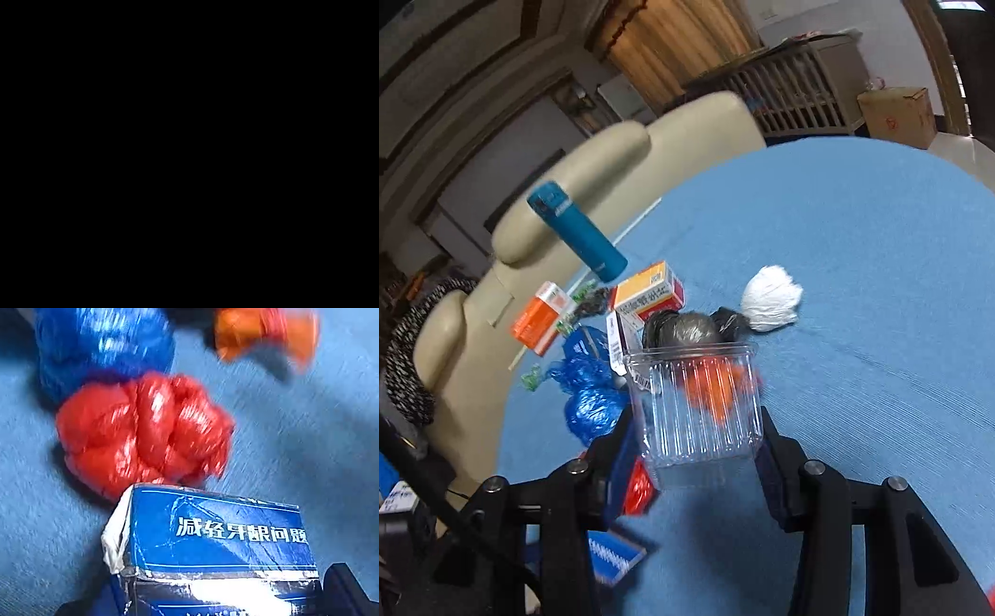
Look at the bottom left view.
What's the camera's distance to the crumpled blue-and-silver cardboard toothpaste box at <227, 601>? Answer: The camera is 10.2 centimetres from the crumpled blue-and-silver cardboard toothpaste box at <227, 601>.
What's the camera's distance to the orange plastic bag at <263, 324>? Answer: The camera is 20.5 centimetres from the orange plastic bag at <263, 324>.
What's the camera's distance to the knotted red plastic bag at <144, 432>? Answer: The camera is 15.0 centimetres from the knotted red plastic bag at <144, 432>.
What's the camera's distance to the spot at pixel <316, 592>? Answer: The camera is 10.6 centimetres from the spot at pixel <316, 592>.
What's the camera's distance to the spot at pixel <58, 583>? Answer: The camera is 14.6 centimetres from the spot at pixel <58, 583>.
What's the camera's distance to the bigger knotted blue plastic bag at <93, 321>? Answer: The camera is 14.9 centimetres from the bigger knotted blue plastic bag at <93, 321>.
